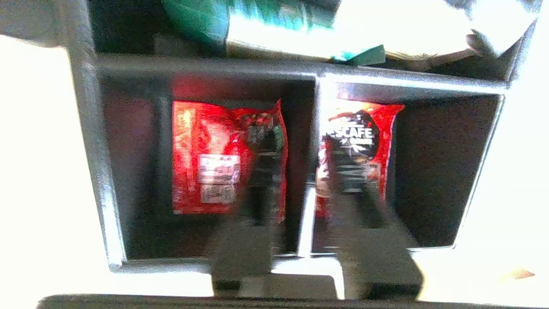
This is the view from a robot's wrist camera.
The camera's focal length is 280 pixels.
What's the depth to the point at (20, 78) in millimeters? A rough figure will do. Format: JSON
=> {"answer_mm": 147}
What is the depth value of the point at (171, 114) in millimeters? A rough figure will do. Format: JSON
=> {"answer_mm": 177}
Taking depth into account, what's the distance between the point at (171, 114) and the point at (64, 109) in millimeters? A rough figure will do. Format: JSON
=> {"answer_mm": 56}
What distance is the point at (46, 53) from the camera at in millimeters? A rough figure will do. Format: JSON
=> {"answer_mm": 148}
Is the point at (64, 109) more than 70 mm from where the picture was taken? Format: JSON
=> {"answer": true}
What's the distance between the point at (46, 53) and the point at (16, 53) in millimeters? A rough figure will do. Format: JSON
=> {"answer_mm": 14}
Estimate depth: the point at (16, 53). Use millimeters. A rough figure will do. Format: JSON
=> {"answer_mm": 145}
